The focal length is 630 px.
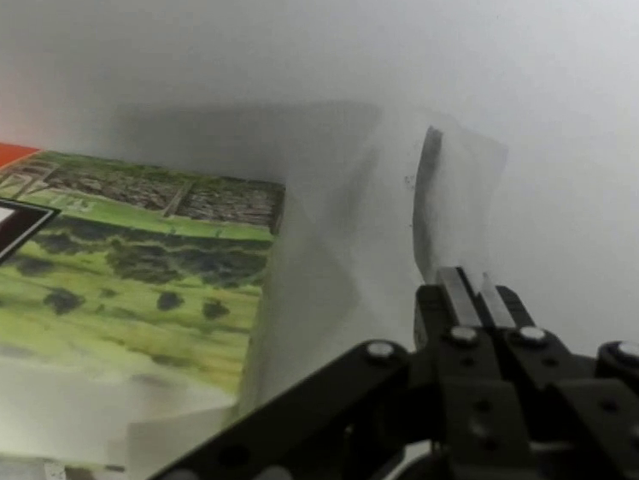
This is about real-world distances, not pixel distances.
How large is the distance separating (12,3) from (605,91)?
215 mm

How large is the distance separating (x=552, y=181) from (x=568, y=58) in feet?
0.158

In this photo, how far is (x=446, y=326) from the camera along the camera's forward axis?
0.143 meters

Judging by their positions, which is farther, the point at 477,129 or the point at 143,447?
the point at 477,129

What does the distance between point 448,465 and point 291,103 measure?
0.172 meters

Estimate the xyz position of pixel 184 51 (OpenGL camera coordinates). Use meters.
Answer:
(-0.048, 0.068, -0.229)

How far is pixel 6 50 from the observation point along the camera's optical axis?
23.1cm

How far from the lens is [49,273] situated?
0.503 ft

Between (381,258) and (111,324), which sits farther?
(381,258)

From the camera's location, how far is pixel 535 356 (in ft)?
0.402

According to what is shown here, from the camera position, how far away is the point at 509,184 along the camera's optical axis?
0.812 ft

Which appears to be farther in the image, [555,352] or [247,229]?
[247,229]

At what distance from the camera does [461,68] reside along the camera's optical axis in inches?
9.00

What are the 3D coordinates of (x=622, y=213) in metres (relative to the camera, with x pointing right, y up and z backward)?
(0.125, 0.011, -0.252)

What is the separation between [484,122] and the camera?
23.7cm

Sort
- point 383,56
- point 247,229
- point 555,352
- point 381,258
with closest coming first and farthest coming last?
point 555,352 < point 247,229 < point 383,56 < point 381,258

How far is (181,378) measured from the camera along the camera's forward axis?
126 mm

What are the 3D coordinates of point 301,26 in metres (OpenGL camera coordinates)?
(-0.006, 0.076, -0.224)

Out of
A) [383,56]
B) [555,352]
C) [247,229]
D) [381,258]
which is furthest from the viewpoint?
[381,258]

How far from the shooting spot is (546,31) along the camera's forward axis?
0.728 feet

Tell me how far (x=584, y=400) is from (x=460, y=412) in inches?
0.85

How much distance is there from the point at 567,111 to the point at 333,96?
9.0 centimetres

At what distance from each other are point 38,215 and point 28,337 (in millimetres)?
65
